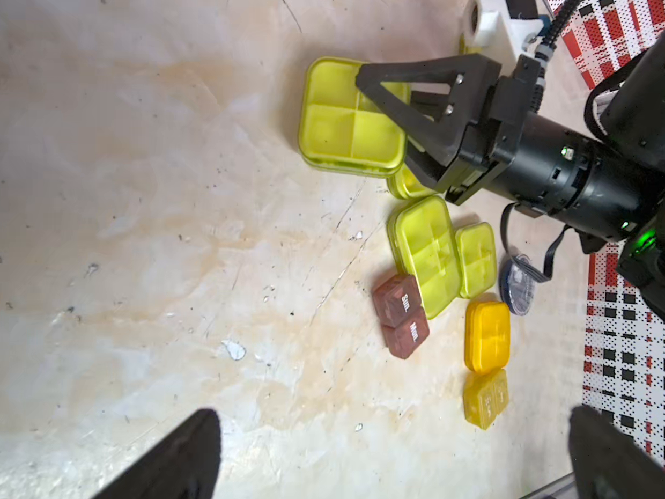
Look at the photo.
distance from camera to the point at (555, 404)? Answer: 554mm.
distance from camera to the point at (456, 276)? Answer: 337mm.
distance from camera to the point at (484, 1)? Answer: 225mm.
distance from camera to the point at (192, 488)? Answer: 94mm.
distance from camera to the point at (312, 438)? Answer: 272mm.
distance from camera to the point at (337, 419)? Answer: 285mm.
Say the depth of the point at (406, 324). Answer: 296mm.
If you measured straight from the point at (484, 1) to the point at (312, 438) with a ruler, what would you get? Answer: 311mm.
